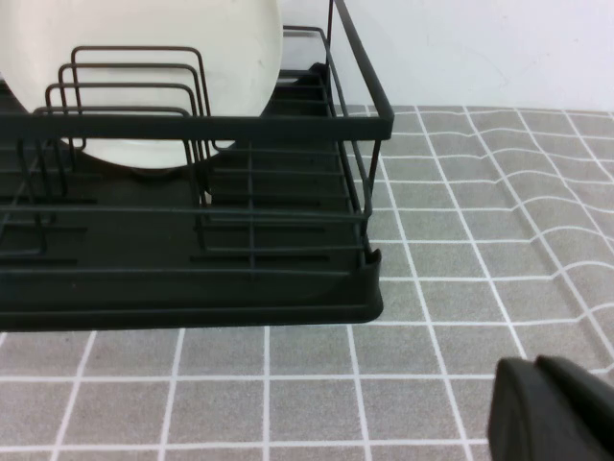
(1) From the camera, how far is the rack at (192, 289) in centimetres?
Solution: 34.0cm or so.
(2) Camera-wise, the point at (480, 389) or the point at (428, 183), which is closer?
Solution: The point at (480, 389) is the nearer one.
(3) How much distance separates the camera from the point at (429, 281) in centimetres?
Solution: The point at (429, 281) sits about 38.2cm away.
(4) the depth at the point at (200, 355) in centimetres?
Solution: It's 32.3cm away.
(5) Please compute the straight-line distance between the rack at (192, 289) and the point at (428, 183). Give it in centimetres.
Solution: I get 22.5cm.
(6) Measure the point at (429, 281) to the point at (236, 367), straight line. Give it in centimetres.
Solution: Somewhere around 14.1cm.
(7) Estimate the distance between the camera and the point at (199, 388). Give it in centimetres.
Solution: That's 30.7cm.
(8) What's the 3D distance the point at (480, 389) to the point at (200, 355) in centimetres?
Solution: Roughly 15.3cm.
